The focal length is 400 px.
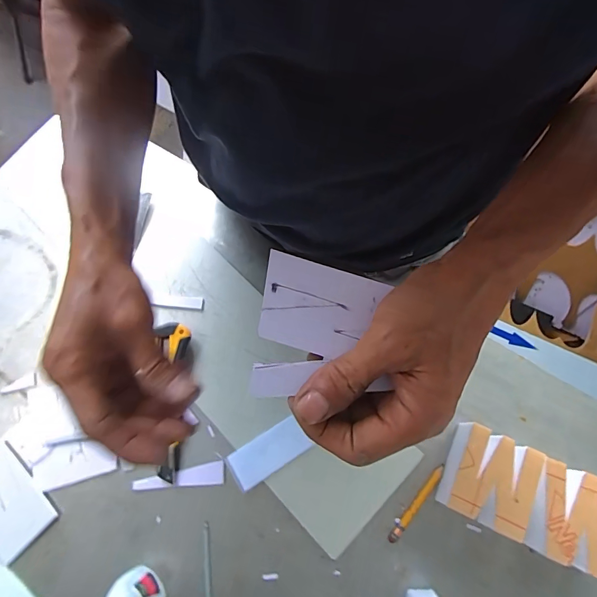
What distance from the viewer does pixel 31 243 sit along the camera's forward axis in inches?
20.23

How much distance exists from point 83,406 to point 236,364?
234mm

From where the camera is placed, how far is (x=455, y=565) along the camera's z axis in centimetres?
39.1

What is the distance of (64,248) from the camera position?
51.6cm

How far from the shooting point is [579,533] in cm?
35.6

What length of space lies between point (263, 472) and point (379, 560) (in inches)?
5.54

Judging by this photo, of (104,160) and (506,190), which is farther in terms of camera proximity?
(104,160)

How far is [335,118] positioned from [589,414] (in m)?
0.427

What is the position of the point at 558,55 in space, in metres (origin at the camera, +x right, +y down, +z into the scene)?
(0.126, -0.118, 0.193)

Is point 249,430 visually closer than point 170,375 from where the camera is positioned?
No

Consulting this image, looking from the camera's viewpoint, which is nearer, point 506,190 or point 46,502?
point 506,190

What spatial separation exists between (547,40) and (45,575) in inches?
22.60

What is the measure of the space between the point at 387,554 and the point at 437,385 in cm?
28.6

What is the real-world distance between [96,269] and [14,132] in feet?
5.824

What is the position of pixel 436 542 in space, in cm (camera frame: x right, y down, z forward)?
(13.6, 24.1, 39.3)

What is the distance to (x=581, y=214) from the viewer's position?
219 mm

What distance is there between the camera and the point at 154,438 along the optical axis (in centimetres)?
24.8

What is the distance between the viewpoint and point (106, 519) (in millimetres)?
412

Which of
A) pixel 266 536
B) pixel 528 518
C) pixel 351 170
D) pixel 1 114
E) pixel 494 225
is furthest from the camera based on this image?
pixel 1 114

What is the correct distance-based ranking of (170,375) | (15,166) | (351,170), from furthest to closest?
(15,166), (351,170), (170,375)

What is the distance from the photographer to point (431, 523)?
0.397m

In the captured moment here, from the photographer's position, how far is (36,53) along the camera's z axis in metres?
1.614

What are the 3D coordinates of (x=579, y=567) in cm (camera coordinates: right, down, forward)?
(24.7, 23.6, 35.0)
